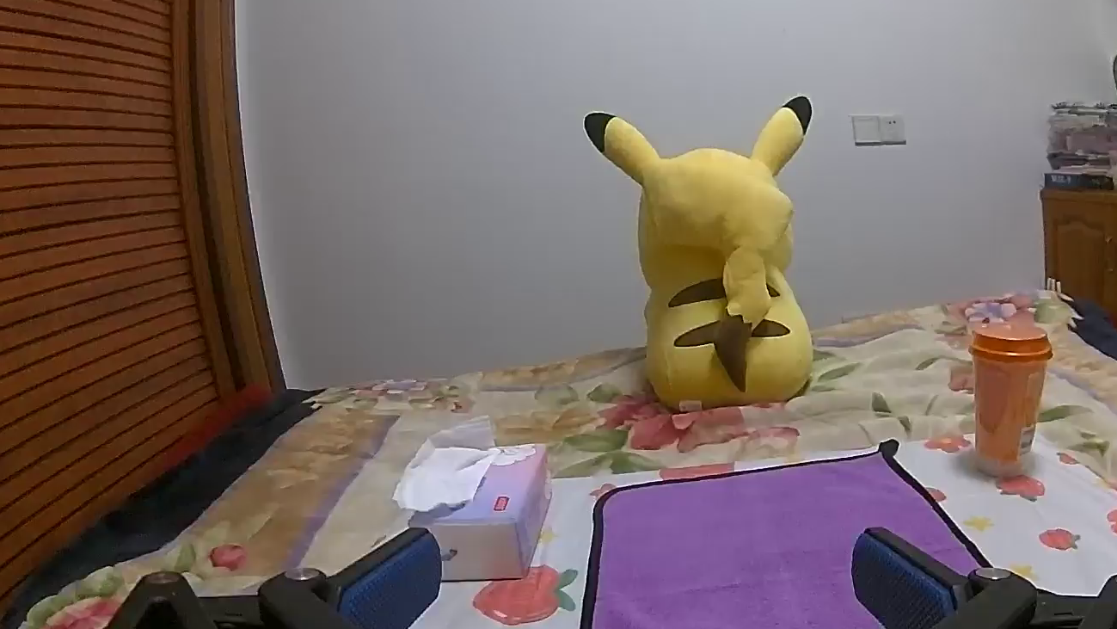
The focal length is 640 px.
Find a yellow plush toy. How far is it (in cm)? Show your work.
Pixel: (728, 336)
Endpoints: (700, 149), (720, 405)
Apparent size = √((720 - 700)² + (405 - 149)²) = 257 px
Real size ≈ 35.3 cm
Depth = focal length · real size / apparent size = 640 · 35.3 / 257 = 87.9 cm
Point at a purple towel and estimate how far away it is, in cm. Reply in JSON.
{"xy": [733, 564], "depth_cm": 47.1}
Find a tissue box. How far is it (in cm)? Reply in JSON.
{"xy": [489, 537], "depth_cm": 47.7}
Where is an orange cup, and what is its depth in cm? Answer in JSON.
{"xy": [1010, 354], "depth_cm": 50.8}
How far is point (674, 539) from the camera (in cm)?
52.0
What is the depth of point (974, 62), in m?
1.678
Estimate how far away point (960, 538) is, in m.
0.458
